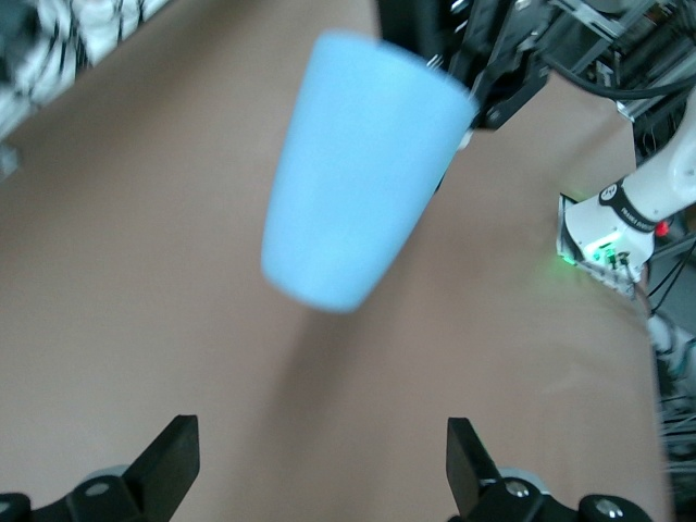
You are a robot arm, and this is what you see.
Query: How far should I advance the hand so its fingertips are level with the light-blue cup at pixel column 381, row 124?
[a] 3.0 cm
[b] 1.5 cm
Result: [b]
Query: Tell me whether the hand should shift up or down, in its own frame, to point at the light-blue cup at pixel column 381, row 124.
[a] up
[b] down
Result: [a]
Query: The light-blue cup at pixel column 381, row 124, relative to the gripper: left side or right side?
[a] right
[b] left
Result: [a]
